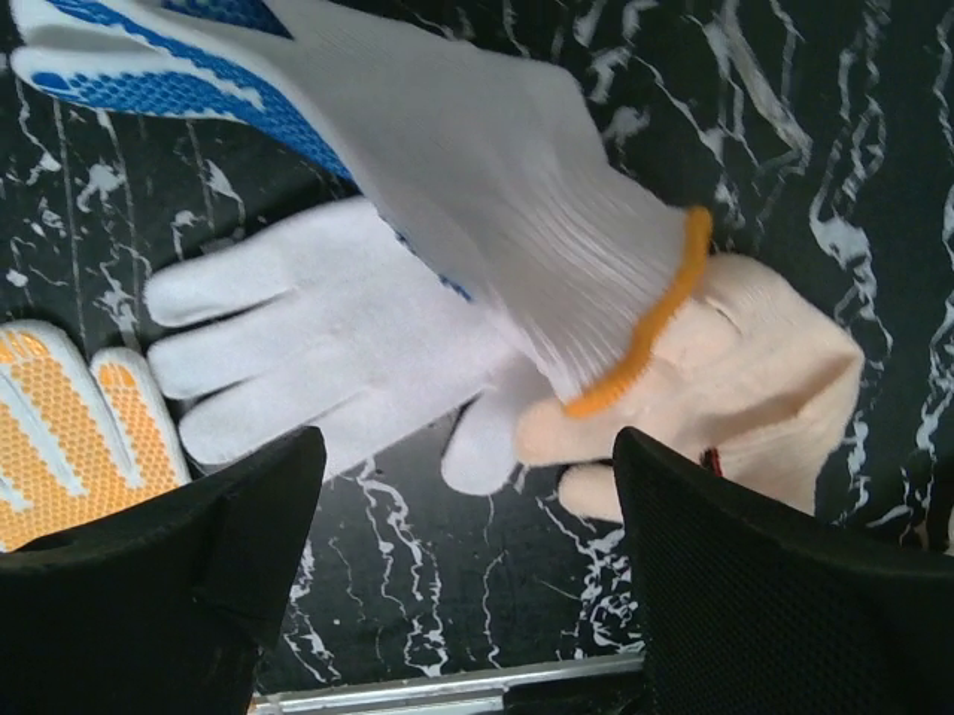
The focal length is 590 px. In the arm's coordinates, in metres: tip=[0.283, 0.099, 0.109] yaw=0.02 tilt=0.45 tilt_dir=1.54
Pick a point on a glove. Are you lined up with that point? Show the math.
Glove: pixel (87, 440)
Where the gripper would land: (465, 322)
Error right in the image ~ -0.162 m
Error up in the image ~ -0.054 m
Image right, in the arm's axes = (cos(yaw), sin(yaw)) = (cos(0.02), sin(0.02)) = (1.000, 0.020)
Image up, in the arm's axes = (-sin(yaw), cos(yaw)) = (-0.020, 1.000)
Move = error right * image right + error up * image up = -0.162 * (1.000, 0.020) + (-0.054) * (-0.020, 1.000) = (-0.161, -0.057) m
New position = tip + move = (0.283, 0.099) + (-0.161, -0.057) = (0.122, 0.042) m
Distance to move = sqrt((-0.161)**2 + (-0.057)**2) = 0.171 m
Lined up (within 0.02 m)? 0.171 >= 0.02, so no
